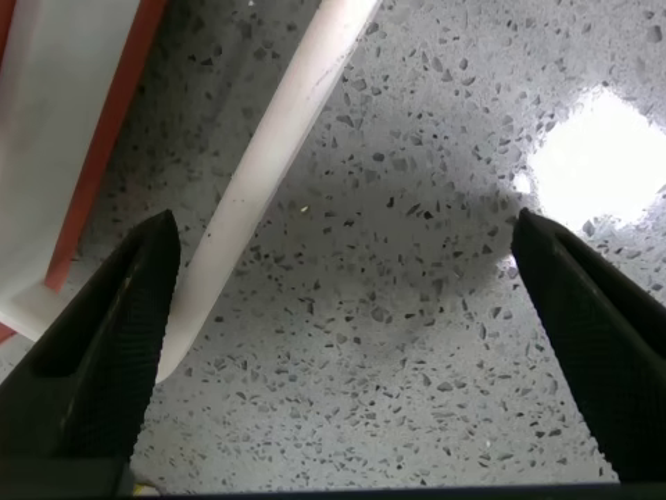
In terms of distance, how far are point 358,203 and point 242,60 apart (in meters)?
0.055

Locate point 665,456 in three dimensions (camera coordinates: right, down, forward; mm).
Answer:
(54, 34, 75)

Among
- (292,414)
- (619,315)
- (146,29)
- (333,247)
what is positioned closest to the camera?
(619,315)

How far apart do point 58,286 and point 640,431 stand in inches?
6.74

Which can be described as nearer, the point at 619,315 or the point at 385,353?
the point at 619,315

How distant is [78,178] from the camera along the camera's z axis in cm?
12.4

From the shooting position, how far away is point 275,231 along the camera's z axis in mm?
147

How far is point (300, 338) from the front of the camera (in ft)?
0.524

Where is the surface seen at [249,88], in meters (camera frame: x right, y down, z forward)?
(-0.025, -0.048, 0.132)

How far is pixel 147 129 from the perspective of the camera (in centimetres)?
14.0

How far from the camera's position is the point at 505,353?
0.151 meters

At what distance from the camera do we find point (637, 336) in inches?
3.25

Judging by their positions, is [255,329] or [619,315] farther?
[255,329]

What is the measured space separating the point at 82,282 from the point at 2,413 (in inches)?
4.15

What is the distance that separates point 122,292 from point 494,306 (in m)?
0.111

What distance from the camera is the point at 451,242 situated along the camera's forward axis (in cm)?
14.1

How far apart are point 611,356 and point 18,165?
0.130 metres

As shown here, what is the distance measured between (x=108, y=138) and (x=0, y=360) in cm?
12.2

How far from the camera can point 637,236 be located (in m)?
0.133

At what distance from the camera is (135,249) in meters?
0.103

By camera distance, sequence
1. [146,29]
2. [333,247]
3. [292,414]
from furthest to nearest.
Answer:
[292,414] > [333,247] > [146,29]

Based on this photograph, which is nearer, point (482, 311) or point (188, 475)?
point (482, 311)

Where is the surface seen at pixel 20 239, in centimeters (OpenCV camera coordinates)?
(-8.1, -0.3, 11.2)
